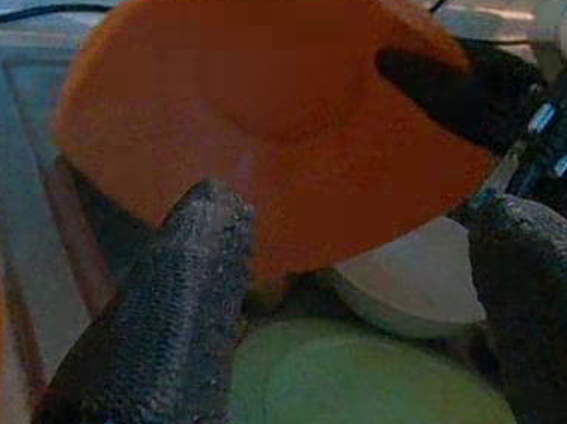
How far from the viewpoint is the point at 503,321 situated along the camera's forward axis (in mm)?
89

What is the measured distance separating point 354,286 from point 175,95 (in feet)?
0.754

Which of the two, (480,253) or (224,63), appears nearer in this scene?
(480,253)

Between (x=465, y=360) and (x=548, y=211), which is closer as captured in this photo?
(x=548, y=211)

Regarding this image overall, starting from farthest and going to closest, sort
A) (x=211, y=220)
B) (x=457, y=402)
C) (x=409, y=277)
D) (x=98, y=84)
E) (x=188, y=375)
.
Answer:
(x=409, y=277), (x=457, y=402), (x=98, y=84), (x=211, y=220), (x=188, y=375)

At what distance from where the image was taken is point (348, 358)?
0.443 metres

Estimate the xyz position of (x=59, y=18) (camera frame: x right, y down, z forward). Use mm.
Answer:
(-171, -147, 456)

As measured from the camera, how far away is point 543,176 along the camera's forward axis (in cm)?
17.7

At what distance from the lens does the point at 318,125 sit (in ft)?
0.984

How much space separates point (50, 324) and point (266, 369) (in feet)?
0.793

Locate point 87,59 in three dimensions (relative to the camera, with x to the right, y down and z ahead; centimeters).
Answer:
(-8.5, -6.6, 26.0)

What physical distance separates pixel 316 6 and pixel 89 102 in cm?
11.4

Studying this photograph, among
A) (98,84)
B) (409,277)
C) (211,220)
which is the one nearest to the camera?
(211,220)

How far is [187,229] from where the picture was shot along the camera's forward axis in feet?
0.271

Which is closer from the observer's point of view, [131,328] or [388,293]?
[131,328]

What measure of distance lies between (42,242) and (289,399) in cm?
21.7

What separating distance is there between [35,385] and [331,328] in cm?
31.2

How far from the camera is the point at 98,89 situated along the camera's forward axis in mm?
274

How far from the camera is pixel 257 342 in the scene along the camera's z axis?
1.463 feet

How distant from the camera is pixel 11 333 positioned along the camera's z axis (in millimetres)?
197

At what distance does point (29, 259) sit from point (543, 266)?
0.197 metres

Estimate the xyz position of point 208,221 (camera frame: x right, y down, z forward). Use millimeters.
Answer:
(-11, 2, 87)

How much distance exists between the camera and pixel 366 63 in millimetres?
264
